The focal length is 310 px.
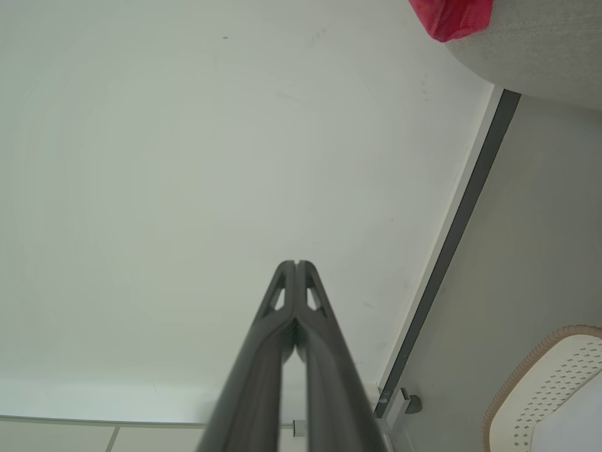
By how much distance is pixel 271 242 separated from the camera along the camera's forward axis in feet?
2.490

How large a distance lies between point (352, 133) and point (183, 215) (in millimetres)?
418

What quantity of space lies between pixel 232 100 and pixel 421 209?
0.489 m

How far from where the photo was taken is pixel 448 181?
0.715 meters

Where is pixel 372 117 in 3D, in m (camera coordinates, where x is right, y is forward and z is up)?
(0.143, 0.640, 0.219)

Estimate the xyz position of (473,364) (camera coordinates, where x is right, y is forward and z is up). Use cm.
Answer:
(40.8, 69.6, -32.8)

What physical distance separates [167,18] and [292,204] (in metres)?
0.411

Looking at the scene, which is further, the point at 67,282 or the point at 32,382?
the point at 32,382

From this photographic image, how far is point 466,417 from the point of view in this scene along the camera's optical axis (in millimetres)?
698

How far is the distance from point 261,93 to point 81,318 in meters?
0.775

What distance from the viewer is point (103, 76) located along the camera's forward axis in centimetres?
57.0

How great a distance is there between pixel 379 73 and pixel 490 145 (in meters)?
0.292

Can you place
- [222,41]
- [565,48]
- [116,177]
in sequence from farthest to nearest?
[116,177]
[222,41]
[565,48]

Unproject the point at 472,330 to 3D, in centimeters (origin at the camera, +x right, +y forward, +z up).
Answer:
(41.1, 71.3, -25.0)

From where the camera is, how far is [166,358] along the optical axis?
92.7 centimetres

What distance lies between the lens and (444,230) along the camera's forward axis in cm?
76.3

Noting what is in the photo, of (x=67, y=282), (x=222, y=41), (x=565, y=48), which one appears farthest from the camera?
(x=67, y=282)

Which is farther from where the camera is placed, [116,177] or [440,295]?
[440,295]

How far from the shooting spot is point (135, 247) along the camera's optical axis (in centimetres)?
73.8

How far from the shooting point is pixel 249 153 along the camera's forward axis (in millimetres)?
657

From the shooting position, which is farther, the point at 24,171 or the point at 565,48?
the point at 24,171

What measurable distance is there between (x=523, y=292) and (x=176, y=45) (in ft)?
2.607

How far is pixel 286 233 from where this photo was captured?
75.2cm
